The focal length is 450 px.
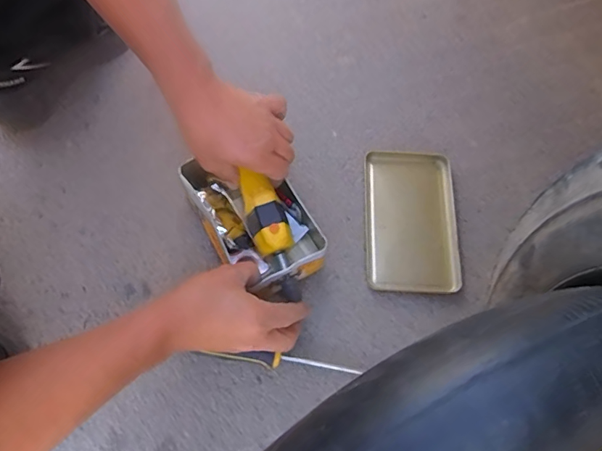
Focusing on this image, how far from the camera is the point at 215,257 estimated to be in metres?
0.509

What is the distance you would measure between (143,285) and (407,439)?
0.390 m

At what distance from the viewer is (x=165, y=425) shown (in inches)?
17.20

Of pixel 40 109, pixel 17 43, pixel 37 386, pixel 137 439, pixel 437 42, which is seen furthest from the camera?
pixel 437 42

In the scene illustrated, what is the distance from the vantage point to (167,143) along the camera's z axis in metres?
0.554

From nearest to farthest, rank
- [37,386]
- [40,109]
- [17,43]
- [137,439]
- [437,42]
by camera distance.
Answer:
[37,386], [137,439], [17,43], [40,109], [437,42]

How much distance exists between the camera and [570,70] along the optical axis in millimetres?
639

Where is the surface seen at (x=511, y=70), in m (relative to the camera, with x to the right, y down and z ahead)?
(0.292, -0.215, 0.635)

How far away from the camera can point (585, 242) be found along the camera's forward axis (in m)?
0.217

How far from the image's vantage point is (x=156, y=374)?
1.494 ft

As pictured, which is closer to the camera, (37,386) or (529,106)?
(37,386)

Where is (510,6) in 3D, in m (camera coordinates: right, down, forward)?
(0.311, -0.326, 0.678)

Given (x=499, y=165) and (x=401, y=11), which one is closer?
(x=499, y=165)

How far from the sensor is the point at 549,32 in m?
0.661

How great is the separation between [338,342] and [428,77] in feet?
1.252

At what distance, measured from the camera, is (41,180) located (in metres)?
0.533

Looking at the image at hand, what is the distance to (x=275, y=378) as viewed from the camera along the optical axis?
1.505 feet

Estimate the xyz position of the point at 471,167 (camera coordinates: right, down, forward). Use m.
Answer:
(0.211, -0.072, 0.567)

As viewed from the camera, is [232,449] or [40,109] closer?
[232,449]

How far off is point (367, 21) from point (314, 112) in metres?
0.184

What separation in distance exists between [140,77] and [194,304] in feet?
1.210

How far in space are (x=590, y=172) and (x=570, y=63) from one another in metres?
0.529

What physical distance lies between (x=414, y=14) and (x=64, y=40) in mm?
479
